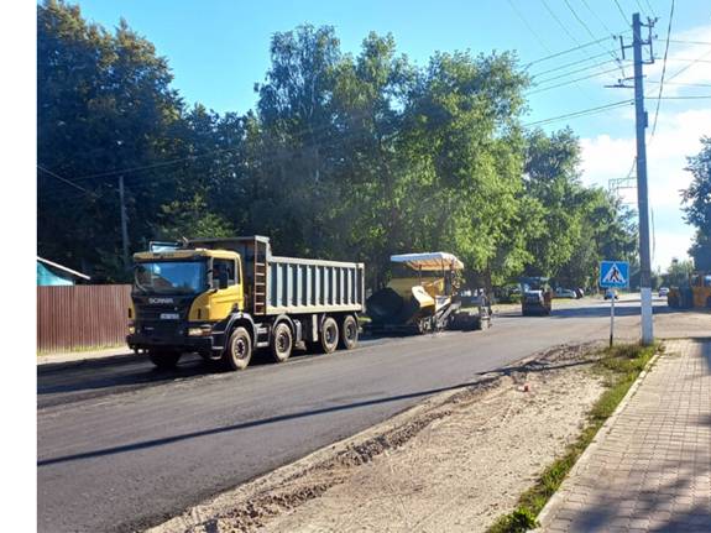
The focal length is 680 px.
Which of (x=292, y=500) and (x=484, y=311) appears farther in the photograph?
(x=484, y=311)

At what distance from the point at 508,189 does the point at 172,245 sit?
29.1 meters

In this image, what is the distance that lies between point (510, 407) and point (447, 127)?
1218 inches

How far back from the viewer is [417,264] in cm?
2589

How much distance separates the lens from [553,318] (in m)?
35.7

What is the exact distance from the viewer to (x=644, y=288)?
16.8 metres

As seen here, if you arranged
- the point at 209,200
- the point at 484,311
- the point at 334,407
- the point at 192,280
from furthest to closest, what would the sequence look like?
1. the point at 209,200
2. the point at 484,311
3. the point at 192,280
4. the point at 334,407

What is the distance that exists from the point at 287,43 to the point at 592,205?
1826 inches

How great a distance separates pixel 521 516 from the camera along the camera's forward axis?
461 cm

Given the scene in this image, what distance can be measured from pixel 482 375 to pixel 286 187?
24.6 meters

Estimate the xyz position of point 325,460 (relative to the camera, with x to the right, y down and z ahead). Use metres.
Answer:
(-0.30, 1.97, 6.92)

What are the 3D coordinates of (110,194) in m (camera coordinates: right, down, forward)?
(-12.19, -3.58, 34.58)

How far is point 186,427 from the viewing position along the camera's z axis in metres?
8.73

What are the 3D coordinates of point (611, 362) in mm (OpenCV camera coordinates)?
(5380, 2029, 14012)

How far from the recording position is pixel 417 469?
6.40 metres

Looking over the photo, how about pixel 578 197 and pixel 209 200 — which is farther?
pixel 578 197

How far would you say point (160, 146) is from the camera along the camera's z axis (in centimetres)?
3648

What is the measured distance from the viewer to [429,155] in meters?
39.6

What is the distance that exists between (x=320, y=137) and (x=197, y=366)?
23982mm

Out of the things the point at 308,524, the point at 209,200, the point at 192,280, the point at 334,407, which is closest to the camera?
the point at 308,524

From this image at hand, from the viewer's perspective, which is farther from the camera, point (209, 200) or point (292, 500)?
point (209, 200)

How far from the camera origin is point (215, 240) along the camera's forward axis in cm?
1614

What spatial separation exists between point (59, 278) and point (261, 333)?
1044 cm
